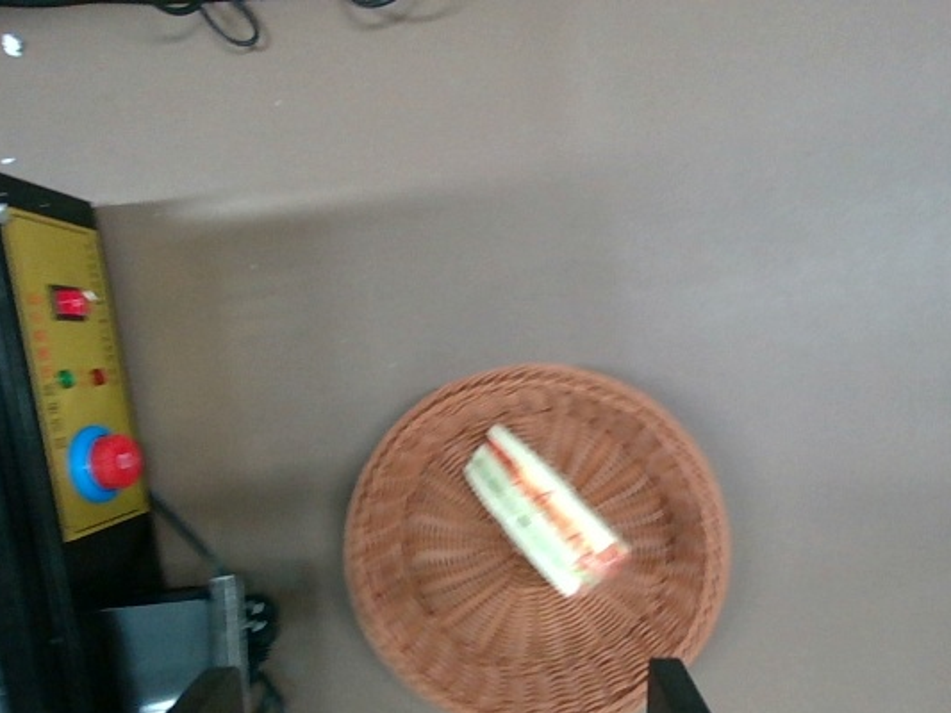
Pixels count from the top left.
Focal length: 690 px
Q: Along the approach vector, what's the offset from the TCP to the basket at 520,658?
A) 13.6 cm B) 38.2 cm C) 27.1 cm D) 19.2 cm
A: B
